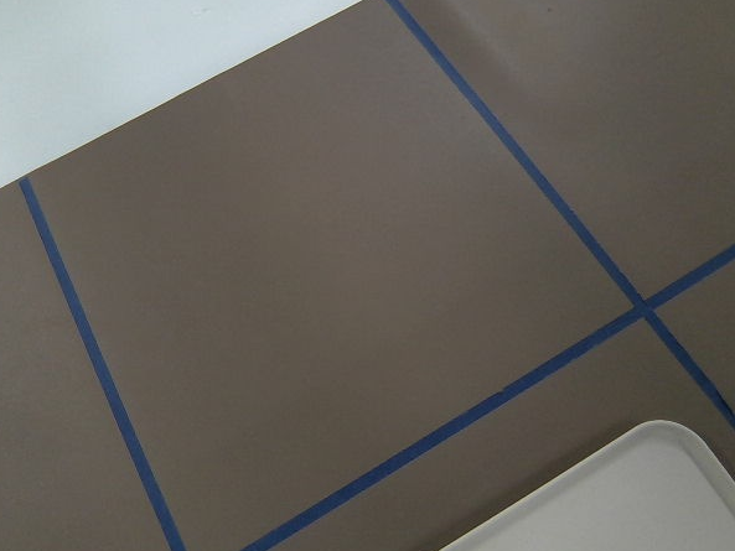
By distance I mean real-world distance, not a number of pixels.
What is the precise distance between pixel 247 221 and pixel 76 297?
16.1 centimetres

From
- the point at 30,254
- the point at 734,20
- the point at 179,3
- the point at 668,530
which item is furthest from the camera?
the point at 179,3

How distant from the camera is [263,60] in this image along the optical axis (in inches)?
22.41

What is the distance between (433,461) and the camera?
0.430m

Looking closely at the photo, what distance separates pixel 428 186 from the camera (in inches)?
20.07

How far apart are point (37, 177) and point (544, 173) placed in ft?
1.529

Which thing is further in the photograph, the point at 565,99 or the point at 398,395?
the point at 565,99

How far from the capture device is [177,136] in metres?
0.545

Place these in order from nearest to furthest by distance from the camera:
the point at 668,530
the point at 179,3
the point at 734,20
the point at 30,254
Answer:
the point at 668,530
the point at 30,254
the point at 734,20
the point at 179,3

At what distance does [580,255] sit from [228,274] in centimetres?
29.6

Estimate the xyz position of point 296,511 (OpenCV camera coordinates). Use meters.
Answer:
(-0.052, 0.175, 0.424)

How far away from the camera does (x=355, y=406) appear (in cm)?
44.7

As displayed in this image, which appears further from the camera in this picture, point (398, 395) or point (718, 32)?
point (718, 32)

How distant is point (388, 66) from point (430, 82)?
4.5 cm

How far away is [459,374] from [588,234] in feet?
0.531

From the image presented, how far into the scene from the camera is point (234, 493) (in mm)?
431

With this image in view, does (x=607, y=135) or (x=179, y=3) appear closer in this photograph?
(x=607, y=135)

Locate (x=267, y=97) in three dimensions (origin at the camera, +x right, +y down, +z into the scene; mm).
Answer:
(-96, -171, 553)

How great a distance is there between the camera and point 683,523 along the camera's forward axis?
0.403 metres

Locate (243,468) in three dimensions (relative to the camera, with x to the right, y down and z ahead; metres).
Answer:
(-0.095, 0.148, 0.437)

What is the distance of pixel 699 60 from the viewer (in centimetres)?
53.5

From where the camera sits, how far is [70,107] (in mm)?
692

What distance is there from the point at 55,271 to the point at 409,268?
0.311 m
